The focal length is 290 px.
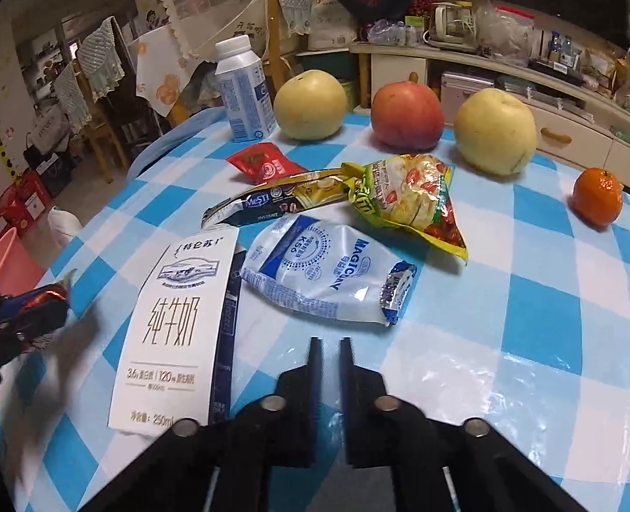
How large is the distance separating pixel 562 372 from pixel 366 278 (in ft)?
0.396

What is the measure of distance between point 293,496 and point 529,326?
14.7 cm

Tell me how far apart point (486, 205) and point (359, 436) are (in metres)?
0.196

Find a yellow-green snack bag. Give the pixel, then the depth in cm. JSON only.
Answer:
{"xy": [408, 194], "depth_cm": 15.8}

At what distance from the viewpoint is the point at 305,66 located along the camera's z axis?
1.262 meters

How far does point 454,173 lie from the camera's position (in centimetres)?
22.5

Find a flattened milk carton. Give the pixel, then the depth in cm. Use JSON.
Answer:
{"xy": [174, 329], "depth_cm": 12.3}

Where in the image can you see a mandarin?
(597,196)

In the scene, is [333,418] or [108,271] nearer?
[333,418]

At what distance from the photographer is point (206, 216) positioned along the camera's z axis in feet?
0.694

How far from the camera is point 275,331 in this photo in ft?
0.491

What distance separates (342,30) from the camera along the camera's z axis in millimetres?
1073

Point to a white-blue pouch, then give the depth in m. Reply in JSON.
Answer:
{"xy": [328, 273], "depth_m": 0.145}

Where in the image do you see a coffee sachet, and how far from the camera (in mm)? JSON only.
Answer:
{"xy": [277, 201], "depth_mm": 211}

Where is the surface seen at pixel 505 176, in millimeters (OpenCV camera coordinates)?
(172, -76, 216)

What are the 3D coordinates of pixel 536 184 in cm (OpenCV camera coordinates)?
(20.4, -7.1, 20.4)

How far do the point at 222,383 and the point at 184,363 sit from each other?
2.1 centimetres

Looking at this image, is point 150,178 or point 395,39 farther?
point 395,39

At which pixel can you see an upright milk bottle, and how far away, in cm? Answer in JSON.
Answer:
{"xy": [242, 93], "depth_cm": 28.6}

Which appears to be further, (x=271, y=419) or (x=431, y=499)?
(x=271, y=419)

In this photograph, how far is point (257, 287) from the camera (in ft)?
0.523

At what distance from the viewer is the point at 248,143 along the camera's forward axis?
1.086 feet

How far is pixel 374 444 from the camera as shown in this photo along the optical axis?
65 millimetres
